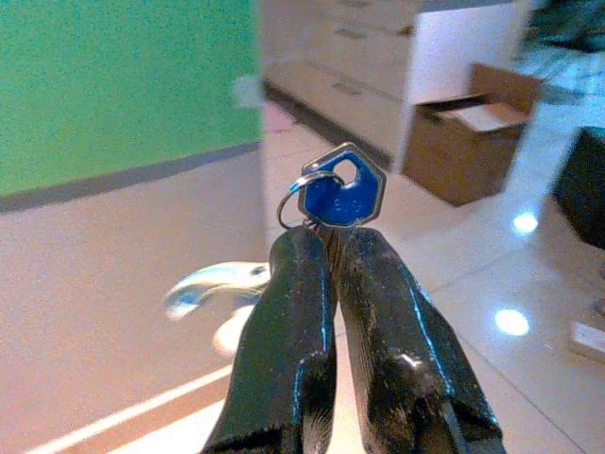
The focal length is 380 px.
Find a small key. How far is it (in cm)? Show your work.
Pixel: (333, 203)
Edge pixels: (314, 181), (382, 190)
Apparent size = sqrt((382 - 314)^2 + (190 - 181)^2) = 69 px
Actual size ≈ 2.0 cm
Depth = focal length * actual size / apparent size = 380 * 2.0 / 69 = 11.0 cm
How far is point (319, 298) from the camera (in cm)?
6.8
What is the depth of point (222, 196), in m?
0.610
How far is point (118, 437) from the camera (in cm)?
79.8
